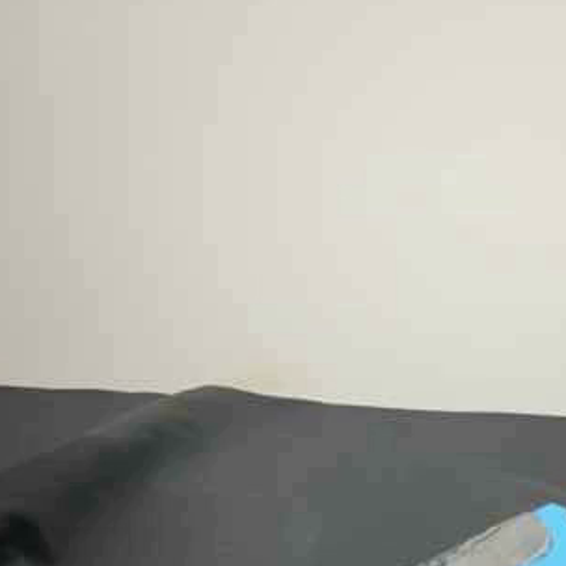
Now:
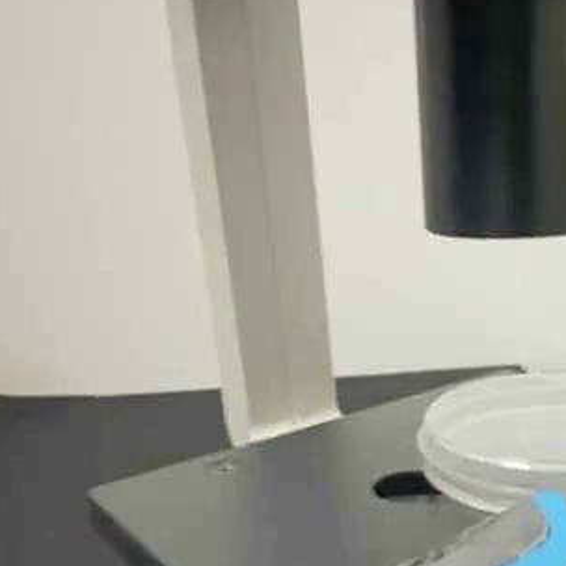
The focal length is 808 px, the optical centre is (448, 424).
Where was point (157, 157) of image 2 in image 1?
[422, 194]
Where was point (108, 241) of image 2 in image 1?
[362, 265]
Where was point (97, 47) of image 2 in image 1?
[389, 89]
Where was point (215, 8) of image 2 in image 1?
out of view
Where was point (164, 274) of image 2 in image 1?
[405, 301]
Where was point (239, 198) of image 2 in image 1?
out of view
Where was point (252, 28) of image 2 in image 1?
out of view
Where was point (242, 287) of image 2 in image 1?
out of view
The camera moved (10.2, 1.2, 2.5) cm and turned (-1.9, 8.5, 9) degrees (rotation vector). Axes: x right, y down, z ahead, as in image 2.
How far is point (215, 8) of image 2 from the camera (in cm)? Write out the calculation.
Match in image 1: out of view, so can't triangulate
Estimated depth ≈ 25.6 cm
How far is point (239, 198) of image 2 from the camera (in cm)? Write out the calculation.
Match in image 1: out of view, so can't triangulate
Estimated depth ≈ 27.5 cm
